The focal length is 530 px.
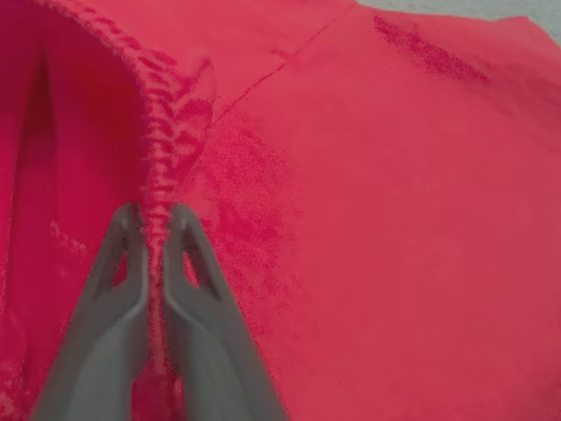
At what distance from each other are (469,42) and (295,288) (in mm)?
127

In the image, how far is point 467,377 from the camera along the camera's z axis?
15.2cm

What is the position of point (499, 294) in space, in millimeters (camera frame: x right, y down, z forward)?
(62, 24, 171)

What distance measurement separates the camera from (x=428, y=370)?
5.82 inches

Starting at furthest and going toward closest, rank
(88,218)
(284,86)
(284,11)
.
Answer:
(284,11) > (284,86) > (88,218)

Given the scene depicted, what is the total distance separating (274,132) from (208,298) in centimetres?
9.1

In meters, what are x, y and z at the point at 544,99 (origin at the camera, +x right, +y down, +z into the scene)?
(0.096, -0.041, 0.216)

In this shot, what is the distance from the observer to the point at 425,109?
198 mm

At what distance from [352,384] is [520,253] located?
0.253ft

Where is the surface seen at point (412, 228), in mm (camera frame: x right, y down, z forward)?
(38, 5, 170)

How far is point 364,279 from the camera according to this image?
155mm

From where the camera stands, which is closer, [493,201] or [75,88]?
[75,88]

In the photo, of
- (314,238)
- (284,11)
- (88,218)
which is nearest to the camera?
(88,218)

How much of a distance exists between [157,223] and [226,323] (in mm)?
29

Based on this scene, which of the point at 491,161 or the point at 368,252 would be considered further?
the point at 491,161

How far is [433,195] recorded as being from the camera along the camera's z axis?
17.9 centimetres

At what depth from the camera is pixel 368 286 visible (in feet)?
0.505

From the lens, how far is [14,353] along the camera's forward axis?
105mm

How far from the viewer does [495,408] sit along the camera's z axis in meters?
0.150

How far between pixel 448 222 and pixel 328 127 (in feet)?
0.152

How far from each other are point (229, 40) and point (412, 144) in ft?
0.231

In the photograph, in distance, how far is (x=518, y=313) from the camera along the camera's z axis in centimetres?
17.0

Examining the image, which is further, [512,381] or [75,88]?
[512,381]
